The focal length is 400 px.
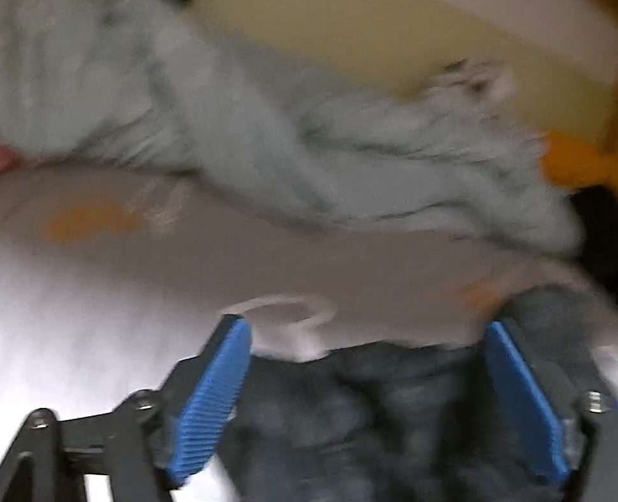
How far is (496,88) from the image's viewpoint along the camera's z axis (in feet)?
2.799

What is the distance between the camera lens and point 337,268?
0.555m

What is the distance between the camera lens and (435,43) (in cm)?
96.3

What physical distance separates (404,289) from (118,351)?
0.385 meters

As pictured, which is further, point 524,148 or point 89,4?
point 524,148

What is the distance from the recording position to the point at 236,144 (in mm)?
591

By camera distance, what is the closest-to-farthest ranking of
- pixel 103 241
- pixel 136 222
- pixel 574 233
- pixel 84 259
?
pixel 84 259, pixel 103 241, pixel 136 222, pixel 574 233

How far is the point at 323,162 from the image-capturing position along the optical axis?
0.639m

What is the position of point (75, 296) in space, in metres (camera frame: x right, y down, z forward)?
(-0.231, 0.049, 0.337)

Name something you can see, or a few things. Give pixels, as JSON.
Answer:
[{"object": "dark jacket", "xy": [386, 461]}]

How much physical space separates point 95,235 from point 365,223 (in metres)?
0.434

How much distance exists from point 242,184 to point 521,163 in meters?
0.575

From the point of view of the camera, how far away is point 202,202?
63.4 centimetres

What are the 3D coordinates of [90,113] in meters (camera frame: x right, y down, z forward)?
(-0.363, -0.210, 0.543)

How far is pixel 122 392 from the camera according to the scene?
0.263m

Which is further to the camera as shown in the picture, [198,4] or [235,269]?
[198,4]

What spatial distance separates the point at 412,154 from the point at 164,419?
0.727 m

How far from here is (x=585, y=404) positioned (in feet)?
0.227
